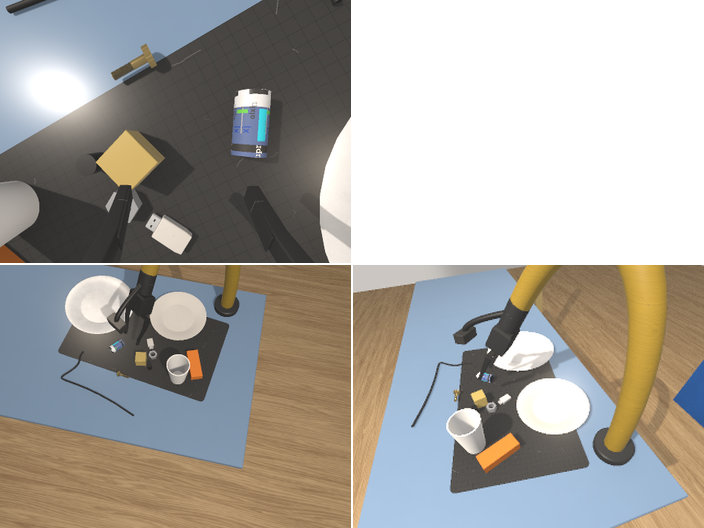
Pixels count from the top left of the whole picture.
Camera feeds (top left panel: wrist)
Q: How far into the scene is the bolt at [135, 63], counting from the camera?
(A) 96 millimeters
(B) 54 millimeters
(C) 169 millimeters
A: C
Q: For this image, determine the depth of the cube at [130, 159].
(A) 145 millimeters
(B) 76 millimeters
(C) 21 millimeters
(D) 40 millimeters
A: A
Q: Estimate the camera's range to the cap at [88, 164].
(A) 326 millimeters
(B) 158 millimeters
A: B
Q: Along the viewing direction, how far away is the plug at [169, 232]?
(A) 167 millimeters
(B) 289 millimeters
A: A
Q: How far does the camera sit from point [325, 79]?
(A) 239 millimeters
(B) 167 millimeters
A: B
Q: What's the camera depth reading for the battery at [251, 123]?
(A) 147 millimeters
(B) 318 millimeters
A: A
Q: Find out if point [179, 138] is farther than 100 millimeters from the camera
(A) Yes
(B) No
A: A
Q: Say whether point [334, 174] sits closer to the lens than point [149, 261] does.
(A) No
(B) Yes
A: B
